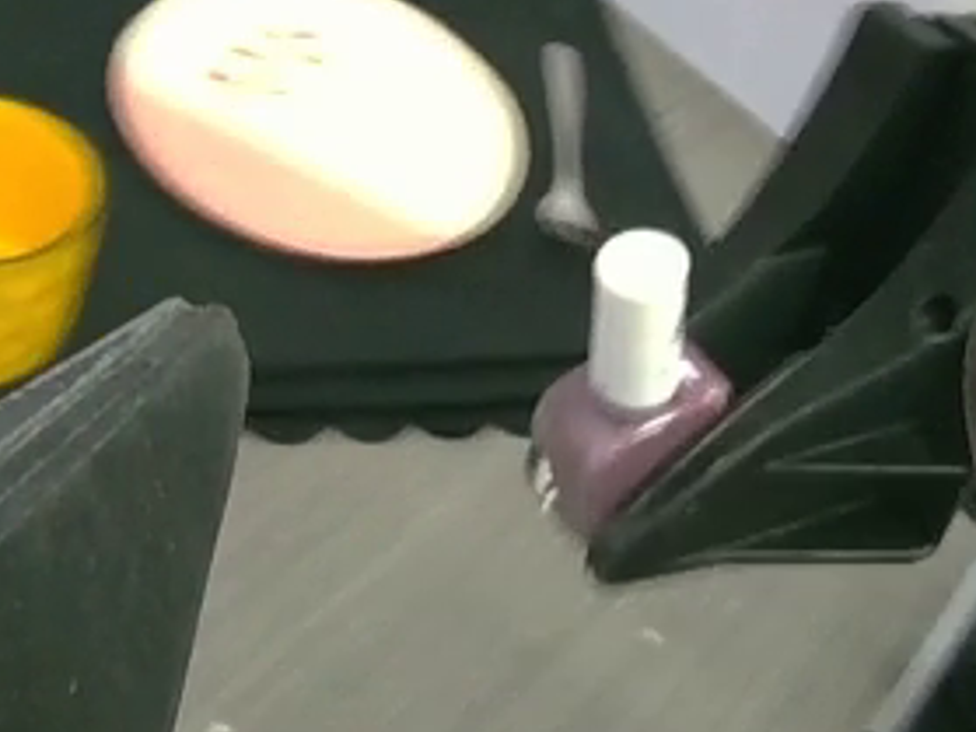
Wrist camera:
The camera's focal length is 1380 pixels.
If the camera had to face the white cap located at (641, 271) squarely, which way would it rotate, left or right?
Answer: Right
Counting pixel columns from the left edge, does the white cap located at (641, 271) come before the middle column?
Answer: No
